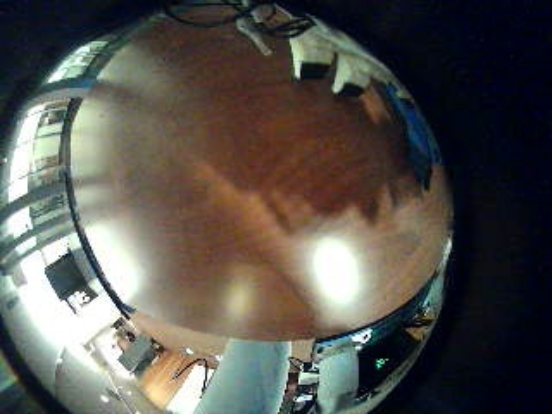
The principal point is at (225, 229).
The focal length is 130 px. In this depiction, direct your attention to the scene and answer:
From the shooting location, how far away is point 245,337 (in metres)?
0.126

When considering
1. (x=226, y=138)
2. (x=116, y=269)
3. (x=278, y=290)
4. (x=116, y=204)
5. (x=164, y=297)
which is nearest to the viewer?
(x=226, y=138)

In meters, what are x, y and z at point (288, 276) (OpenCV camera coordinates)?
(0.045, 0.033, 0.081)

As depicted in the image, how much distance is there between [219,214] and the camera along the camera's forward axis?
0.273 feet

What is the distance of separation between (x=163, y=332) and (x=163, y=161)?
11.229 feet

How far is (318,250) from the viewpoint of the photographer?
69 mm

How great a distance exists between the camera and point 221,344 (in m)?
1.475

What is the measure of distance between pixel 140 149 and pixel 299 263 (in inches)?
5.99

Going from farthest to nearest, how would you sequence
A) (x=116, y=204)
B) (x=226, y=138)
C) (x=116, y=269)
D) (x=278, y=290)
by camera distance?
(x=116, y=269) → (x=116, y=204) → (x=278, y=290) → (x=226, y=138)

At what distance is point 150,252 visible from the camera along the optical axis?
12.6cm

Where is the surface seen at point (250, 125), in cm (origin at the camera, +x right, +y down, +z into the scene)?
(1.5, -5.8, 5.8)

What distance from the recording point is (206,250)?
98 mm

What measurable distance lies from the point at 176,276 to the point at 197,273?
30 millimetres

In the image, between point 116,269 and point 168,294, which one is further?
point 116,269

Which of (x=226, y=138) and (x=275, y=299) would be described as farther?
(x=275, y=299)

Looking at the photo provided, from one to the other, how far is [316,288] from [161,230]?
0.134 m

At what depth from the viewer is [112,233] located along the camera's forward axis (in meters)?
0.150

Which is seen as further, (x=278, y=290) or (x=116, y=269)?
(x=116, y=269)

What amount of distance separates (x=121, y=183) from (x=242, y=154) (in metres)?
0.127

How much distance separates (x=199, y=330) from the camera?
15.6 centimetres

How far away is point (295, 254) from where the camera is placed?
75 millimetres

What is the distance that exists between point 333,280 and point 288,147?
0.299 feet

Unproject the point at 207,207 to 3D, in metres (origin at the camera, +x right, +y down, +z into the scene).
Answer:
(-0.011, -0.014, 0.085)
